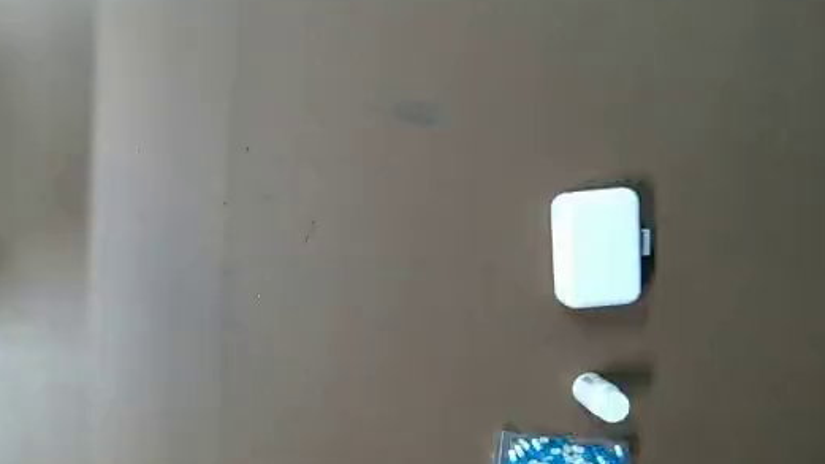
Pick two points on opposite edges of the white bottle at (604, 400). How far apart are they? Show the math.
True size ≈ 5.9 cm
Edge pixels: (577, 377), (625, 417)
Size in the image = √((625 - 577)² + (417 - 377)²) = 62 px
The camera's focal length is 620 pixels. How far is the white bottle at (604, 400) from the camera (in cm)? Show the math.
Depth = focal length · true size / size in the image = 620 · 5.9 / 62 = 59.0 cm
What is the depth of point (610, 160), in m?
0.580
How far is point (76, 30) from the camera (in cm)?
56.1
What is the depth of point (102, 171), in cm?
57.9
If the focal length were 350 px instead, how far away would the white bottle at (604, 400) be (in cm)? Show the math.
Depth = focal length · true size / size in the image = 350 · 5.9 / 62 = 33.3 cm
